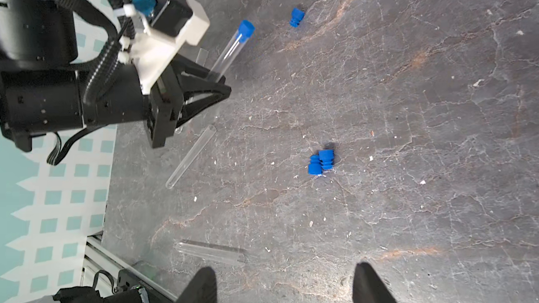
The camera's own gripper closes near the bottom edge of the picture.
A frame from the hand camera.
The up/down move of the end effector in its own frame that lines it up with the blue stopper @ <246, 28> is 0.04 metres up.
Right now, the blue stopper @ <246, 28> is 0.27 metres from the gripper tips.
